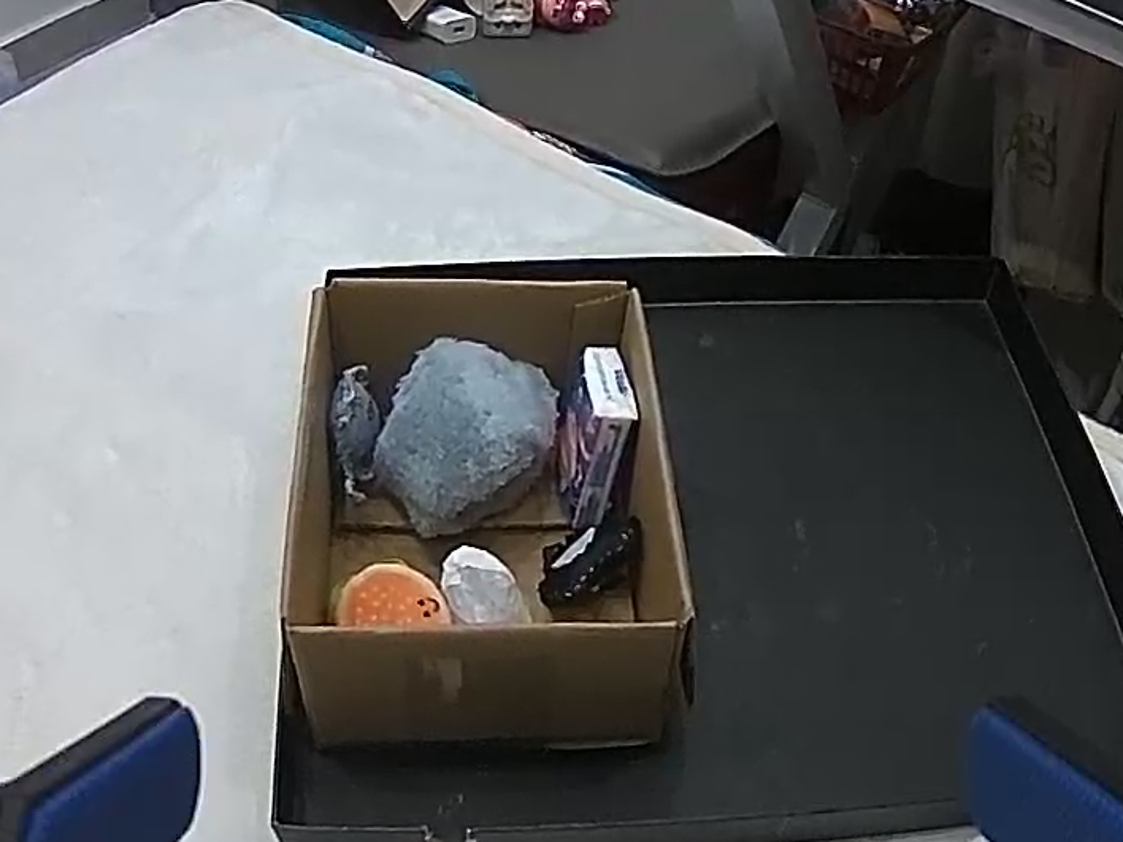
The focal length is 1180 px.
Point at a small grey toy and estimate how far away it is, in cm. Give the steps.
Position in the image: (352, 421)
Endpoints: (354, 367), (354, 492)
Span in the image = 492 − 367 = 125 px
Real span ≈ 5.5 cm
Depth = focal length × real span ÷ span in the image = 1180 × 5.5 ÷ 125 = 51.9 cm
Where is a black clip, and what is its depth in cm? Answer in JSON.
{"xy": [595, 555], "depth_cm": 47.8}
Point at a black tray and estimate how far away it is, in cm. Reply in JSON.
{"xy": [857, 544], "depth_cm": 54.2}
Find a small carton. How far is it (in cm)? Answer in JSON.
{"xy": [598, 428], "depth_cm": 48.7}
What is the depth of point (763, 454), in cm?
57.7
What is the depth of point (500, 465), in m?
0.481
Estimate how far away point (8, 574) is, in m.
0.500
